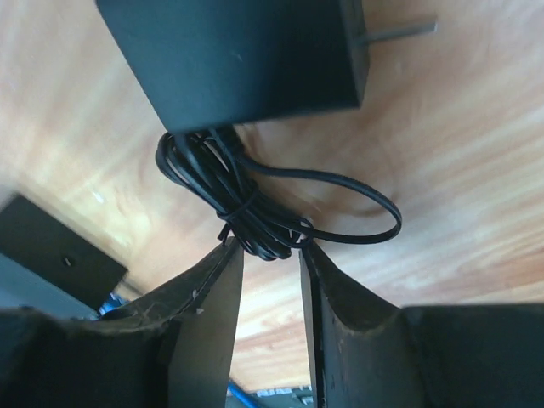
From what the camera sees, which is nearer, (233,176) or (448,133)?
(448,133)

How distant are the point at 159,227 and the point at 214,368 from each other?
86 mm

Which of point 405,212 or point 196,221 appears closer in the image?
point 405,212

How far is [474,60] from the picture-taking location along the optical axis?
84 millimetres

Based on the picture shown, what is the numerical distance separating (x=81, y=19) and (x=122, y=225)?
9.5 centimetres

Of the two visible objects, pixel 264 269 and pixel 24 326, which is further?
pixel 264 269

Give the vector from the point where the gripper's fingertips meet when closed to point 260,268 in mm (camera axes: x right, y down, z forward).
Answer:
(-6, 12, 20)

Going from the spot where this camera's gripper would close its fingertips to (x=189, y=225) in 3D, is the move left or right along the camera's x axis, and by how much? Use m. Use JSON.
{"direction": "left", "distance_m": 0.036}

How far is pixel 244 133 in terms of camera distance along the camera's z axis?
0.118m

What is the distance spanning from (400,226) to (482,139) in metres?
0.040

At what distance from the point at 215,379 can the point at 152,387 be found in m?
0.041

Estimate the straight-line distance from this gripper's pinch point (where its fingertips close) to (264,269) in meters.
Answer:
0.024

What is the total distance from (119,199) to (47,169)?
3.3 centimetres

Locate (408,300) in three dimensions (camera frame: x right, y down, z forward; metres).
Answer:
(0.060, 0.042, 0.157)

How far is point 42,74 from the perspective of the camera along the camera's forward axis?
0.404ft

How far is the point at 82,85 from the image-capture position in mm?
122

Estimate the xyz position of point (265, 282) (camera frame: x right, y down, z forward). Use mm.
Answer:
(-3, 38, 177)

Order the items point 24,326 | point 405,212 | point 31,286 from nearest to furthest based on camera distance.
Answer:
point 24,326
point 405,212
point 31,286

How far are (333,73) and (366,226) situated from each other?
7.3 centimetres

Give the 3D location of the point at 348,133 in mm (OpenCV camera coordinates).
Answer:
(23, -21, 108)

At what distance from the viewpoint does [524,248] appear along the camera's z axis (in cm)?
11.9

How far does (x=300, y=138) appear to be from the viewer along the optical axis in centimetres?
11.3

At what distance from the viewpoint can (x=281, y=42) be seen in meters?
0.070

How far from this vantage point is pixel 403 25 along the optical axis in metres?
0.083

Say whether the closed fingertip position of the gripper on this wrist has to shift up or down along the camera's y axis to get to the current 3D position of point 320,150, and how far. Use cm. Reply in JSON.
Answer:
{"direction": "up", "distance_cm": 3.4}

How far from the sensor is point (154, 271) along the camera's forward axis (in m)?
0.199

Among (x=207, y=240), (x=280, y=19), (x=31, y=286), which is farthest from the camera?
(x=31, y=286)
